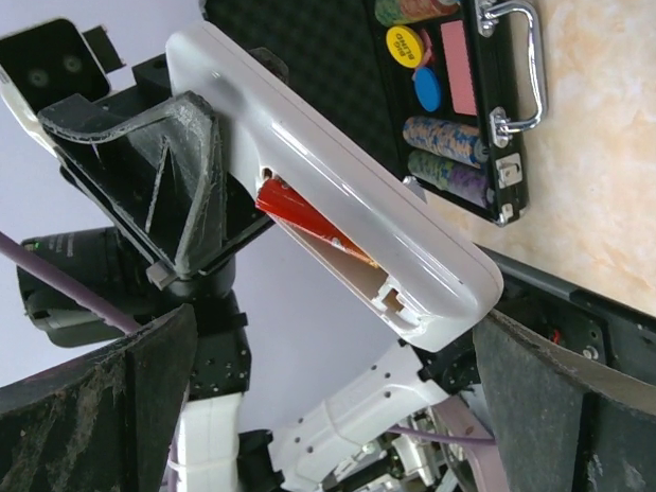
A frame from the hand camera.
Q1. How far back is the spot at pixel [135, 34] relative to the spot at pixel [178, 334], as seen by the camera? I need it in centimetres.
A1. approximately 49.7 cm

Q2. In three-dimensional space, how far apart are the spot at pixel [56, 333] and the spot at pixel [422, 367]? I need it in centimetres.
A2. approximately 31.5 cm

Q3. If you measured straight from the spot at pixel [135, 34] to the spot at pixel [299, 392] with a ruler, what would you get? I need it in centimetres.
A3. approximately 60.8 cm

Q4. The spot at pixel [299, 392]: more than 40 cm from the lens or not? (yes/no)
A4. yes

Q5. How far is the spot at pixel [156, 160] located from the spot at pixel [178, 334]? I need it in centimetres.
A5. approximately 8.2 cm

